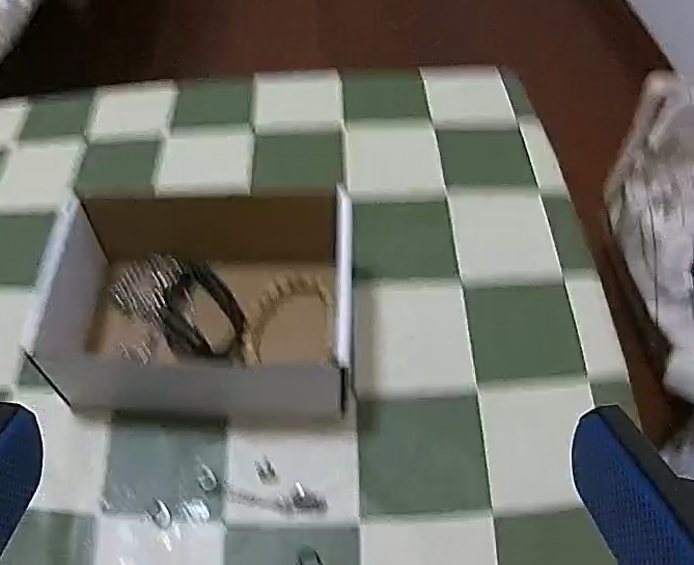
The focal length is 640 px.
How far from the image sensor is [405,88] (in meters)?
0.54

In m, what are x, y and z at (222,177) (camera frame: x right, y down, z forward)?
(-0.095, -0.080, 0.480)

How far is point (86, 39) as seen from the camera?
131.9 centimetres

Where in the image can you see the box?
(194,388)

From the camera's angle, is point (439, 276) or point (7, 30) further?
point (7, 30)

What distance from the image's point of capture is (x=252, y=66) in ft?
4.07

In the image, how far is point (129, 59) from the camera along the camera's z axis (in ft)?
4.16

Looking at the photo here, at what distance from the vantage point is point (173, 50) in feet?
4.22

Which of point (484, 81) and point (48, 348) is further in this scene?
point (484, 81)

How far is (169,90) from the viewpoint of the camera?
0.54 m

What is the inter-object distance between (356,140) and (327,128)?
0.03m

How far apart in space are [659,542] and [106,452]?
13.29 inches

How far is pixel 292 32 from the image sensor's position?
1.32 meters

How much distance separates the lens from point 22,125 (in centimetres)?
52.0

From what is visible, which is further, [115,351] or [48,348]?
[115,351]

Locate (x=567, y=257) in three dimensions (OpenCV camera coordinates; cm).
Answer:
(15.7, -1.6, 43.6)

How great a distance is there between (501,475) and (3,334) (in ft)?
1.10

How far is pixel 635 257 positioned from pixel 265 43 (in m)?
0.90
